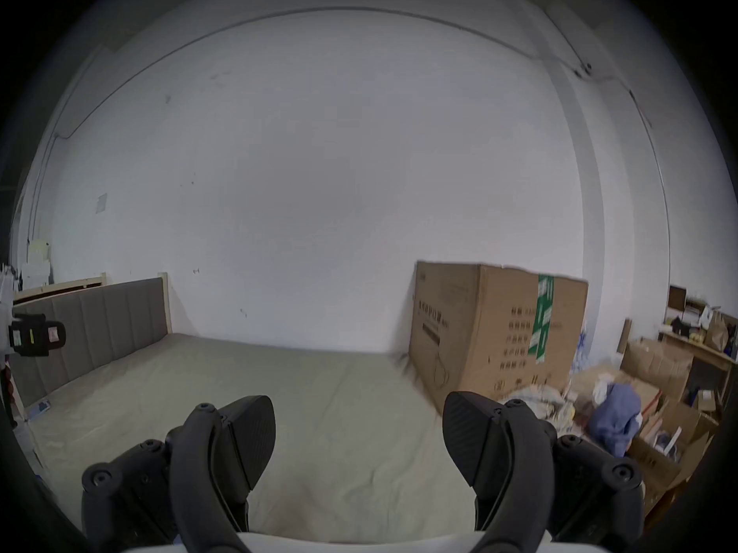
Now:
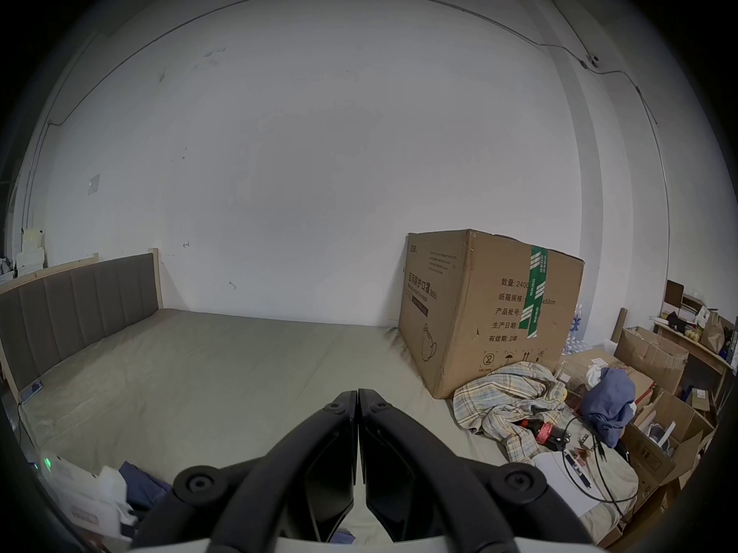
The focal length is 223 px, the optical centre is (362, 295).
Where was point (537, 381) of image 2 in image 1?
[546, 403]
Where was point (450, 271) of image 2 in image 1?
[462, 303]
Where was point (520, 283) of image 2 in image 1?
[528, 311]
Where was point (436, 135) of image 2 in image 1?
[441, 162]
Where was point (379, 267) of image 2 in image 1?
[388, 295]
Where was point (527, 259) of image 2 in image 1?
[534, 288]
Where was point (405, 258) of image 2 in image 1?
[414, 285]
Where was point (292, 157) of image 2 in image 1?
[301, 186]
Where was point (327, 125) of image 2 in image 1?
[336, 154]
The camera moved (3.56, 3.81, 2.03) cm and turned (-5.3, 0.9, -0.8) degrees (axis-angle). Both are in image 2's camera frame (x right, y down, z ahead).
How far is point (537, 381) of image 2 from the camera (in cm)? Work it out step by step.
Match in image 1: (546, 403)
Lens distortion: too large to triangulate
Depth by eye ~ 50.3 cm
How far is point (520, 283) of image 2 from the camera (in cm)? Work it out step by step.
Match in image 1: (528, 311)
Lens distortion: too large to triangulate
Depth by eye ~ 53.1 cm
